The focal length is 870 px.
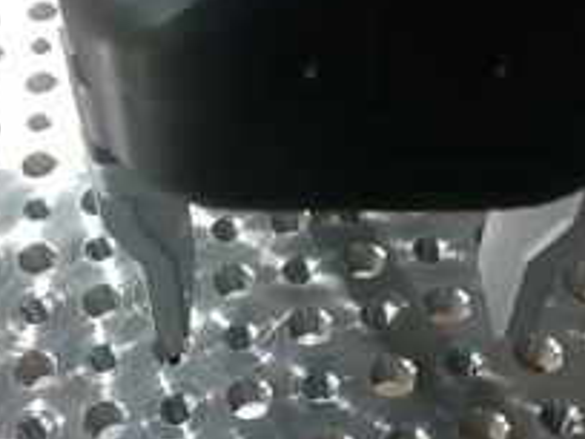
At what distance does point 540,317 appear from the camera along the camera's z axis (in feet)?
0.572

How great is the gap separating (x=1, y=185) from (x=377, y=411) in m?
0.106

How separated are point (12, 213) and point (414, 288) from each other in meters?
0.094

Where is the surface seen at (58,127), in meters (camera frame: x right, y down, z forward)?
(-0.058, -0.023, 0.218)

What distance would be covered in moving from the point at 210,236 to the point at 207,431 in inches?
1.85

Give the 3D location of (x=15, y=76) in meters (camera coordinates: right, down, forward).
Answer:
(-0.072, -0.037, 0.231)

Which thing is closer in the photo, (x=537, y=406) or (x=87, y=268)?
(x=537, y=406)

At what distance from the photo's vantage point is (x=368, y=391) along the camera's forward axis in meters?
0.167

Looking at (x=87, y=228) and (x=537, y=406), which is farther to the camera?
(x=87, y=228)

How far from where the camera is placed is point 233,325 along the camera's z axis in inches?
7.05

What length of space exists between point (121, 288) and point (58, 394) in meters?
0.027

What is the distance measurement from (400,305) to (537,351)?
0.094ft

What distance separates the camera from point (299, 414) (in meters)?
0.166

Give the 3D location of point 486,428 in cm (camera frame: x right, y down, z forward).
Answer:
(3.6, 3.9, 16.3)

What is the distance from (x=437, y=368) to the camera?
0.170 meters

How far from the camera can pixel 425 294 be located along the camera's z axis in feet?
0.592

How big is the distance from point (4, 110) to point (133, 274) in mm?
65

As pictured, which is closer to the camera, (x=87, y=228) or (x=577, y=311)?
(x=577, y=311)

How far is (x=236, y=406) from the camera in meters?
0.171

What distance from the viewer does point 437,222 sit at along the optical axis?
0.191m

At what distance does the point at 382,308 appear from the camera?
180 mm
